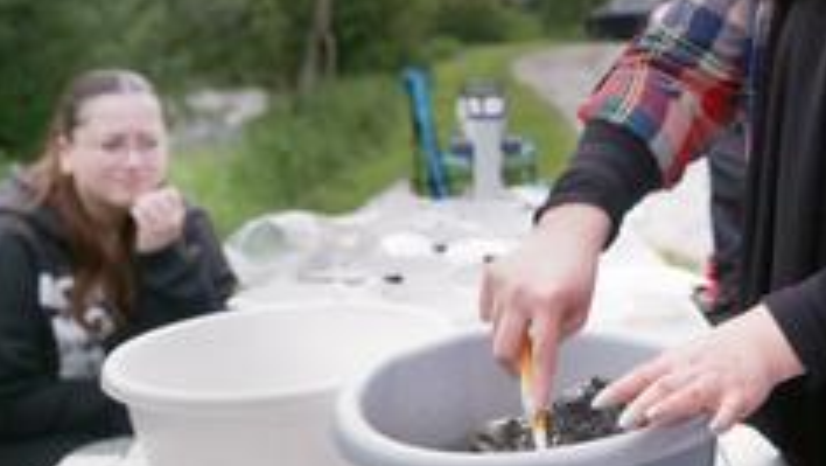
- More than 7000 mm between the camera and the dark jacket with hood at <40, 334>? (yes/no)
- no
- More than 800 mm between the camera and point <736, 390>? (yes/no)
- yes
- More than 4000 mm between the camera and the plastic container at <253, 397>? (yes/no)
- no
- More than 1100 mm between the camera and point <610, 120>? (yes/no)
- yes
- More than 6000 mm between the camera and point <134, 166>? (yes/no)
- no
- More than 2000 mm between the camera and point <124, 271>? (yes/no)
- yes
